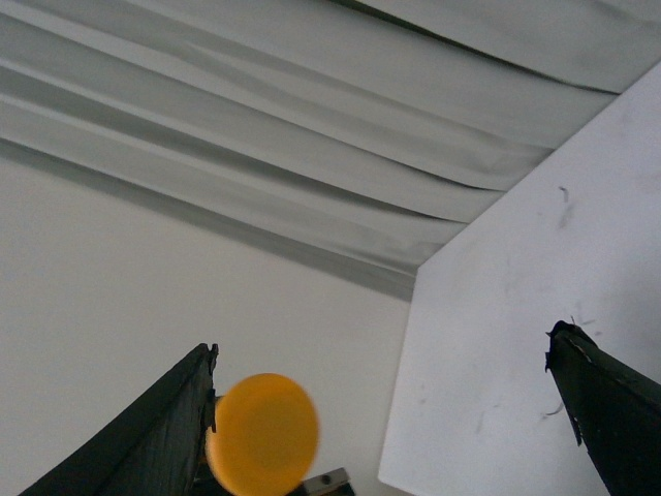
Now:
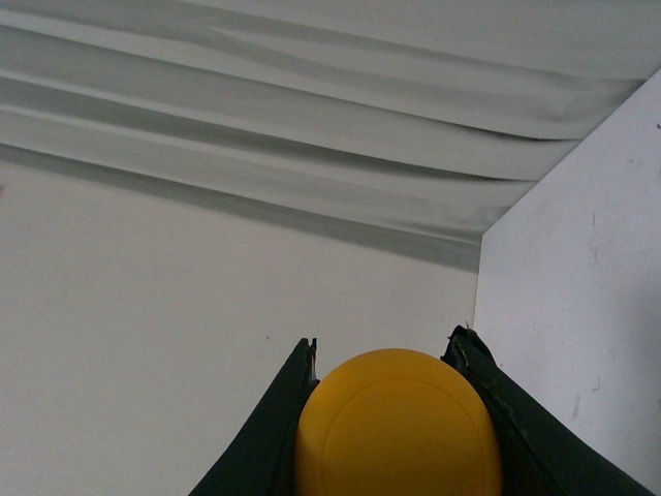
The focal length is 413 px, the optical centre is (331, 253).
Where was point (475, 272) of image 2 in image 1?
[408, 301]
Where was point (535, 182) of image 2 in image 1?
[466, 224]
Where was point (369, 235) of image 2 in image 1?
[315, 256]
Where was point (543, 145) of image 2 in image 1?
[474, 192]
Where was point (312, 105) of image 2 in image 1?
[277, 129]
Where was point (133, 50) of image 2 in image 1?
[115, 52]
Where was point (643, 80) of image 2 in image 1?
[553, 149]
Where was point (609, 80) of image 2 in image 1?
[528, 145]
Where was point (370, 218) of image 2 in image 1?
[318, 240]
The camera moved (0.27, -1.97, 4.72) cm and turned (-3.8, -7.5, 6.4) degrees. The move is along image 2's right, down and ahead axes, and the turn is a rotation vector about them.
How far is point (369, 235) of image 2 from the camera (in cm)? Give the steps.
Same point in image 1: (315, 256)
Lens distortion: small
Corrected for the turn = (315, 256) rotated by (3.8, 7.5, -6.4) degrees = (368, 227)
Disparity in y = 227 - 235 = -8 px, too small to triangulate
Depth by eye: about 93.4 cm
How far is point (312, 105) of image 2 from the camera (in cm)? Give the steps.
Same point in image 1: (277, 129)
Lens distortion: small
Corrected for the turn = (277, 129) rotated by (3.8, 7.5, -6.4) degrees = (316, 104)
Disparity in x = 316 - 312 = 4 px, too small to triangulate
Depth by eye: about 56.9 cm
